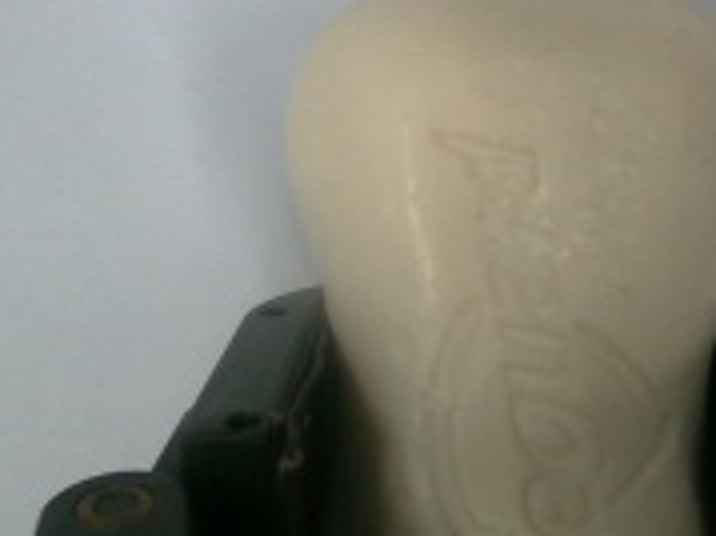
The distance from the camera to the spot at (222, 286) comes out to 132 millimetres.
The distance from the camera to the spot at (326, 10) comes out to 127 millimetres.
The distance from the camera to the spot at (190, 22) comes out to 128 millimetres.
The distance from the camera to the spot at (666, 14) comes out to 79 millimetres.
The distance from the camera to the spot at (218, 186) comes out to 130 millimetres.
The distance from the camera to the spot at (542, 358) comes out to 69 millimetres.
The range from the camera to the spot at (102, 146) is 131 millimetres.
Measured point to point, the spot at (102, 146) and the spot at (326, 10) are 38 millimetres apart.
